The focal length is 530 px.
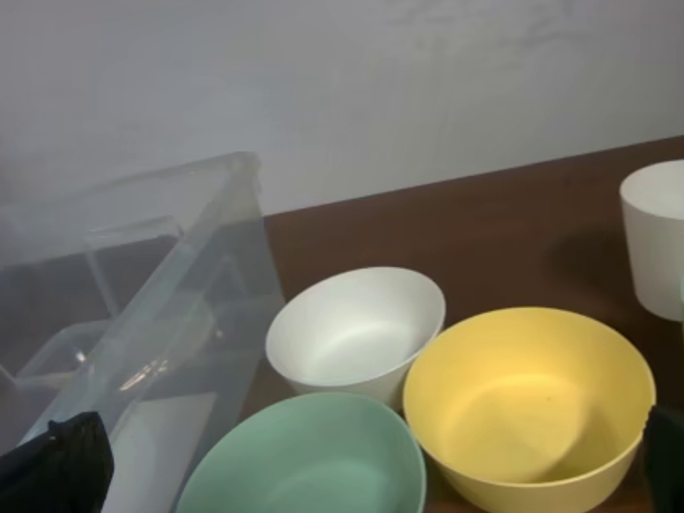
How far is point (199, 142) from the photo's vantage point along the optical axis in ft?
2.054

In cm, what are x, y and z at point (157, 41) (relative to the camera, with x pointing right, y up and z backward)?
(-19.9, 23.2, -57.2)

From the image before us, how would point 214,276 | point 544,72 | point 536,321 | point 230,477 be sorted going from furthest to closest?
point 544,72, point 214,276, point 536,321, point 230,477

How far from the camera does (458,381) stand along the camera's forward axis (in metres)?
0.313

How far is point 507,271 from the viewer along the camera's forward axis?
0.430 meters

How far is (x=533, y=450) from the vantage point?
0.918 ft

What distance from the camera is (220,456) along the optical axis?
10.99 inches

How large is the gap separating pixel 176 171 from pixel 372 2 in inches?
10.39

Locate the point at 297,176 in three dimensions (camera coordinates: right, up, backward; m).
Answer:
(-0.053, 0.095, -0.632)

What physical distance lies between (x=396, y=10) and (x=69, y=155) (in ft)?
1.410

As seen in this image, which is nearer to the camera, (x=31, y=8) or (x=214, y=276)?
(x=214, y=276)

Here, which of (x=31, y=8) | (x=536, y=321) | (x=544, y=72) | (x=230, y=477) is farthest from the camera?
(x=31, y=8)

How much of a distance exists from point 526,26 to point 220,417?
1.500 feet

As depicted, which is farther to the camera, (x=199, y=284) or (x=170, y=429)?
(x=199, y=284)

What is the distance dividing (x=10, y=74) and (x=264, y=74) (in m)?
0.298

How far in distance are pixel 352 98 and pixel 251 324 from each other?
0.992ft

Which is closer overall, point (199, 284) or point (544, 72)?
point (199, 284)

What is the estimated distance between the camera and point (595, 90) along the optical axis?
537 mm

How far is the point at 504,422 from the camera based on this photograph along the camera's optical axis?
29.9 cm

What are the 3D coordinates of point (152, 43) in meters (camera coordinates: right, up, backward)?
(-0.205, 0.231, -0.574)

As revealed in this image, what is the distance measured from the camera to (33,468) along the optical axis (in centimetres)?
7.7

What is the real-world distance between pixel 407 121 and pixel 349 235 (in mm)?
145

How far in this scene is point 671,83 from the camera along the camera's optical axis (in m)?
0.523
